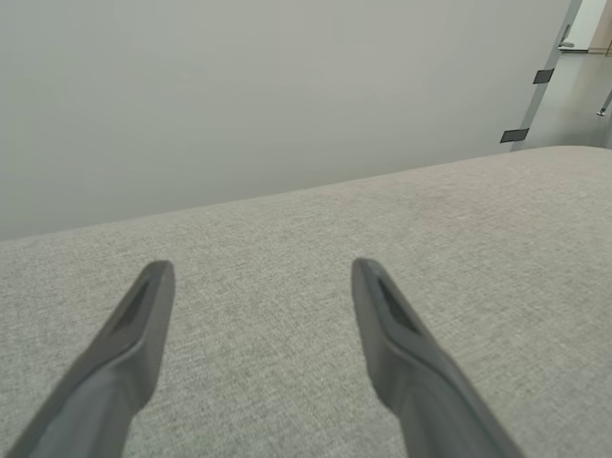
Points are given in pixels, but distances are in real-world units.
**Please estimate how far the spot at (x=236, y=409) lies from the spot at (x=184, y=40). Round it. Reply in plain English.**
Roughly 37 cm.

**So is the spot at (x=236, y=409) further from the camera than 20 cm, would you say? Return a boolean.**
false

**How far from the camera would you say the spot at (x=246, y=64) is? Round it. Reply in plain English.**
Maybe 46 cm.

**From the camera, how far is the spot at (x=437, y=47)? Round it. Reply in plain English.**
About 59 cm.

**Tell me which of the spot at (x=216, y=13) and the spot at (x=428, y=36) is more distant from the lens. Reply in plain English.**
My answer is the spot at (x=428, y=36).

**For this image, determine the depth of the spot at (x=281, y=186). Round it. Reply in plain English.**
About 56 cm from the camera.

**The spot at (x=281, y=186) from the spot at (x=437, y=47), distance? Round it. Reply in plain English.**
Close to 26 cm.

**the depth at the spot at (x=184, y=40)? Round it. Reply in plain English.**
41 cm or so.

